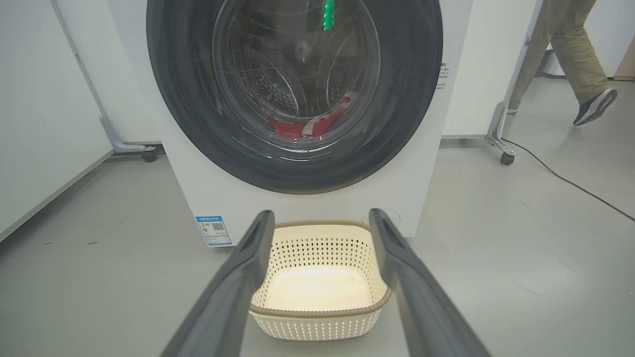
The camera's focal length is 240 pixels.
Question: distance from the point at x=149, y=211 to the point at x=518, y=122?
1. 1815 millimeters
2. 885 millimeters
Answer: 1.

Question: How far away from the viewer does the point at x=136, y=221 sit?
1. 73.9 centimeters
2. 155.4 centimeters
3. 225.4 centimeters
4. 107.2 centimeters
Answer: 1.

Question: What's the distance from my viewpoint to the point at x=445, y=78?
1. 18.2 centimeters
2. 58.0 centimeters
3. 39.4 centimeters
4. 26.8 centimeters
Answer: 3.

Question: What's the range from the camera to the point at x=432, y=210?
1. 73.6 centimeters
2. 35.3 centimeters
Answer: 1.

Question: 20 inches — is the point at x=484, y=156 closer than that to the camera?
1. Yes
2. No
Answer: 2.

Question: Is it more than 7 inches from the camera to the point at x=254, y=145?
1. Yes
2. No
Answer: 1.

